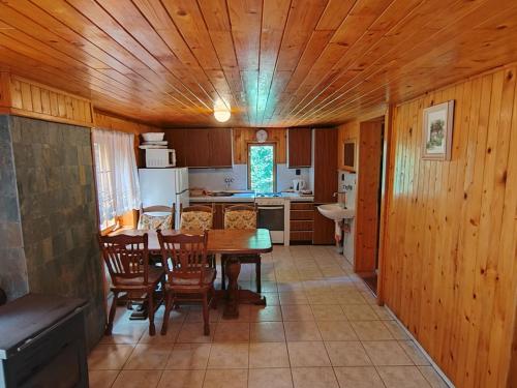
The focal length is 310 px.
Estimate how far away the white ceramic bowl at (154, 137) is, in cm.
470.5
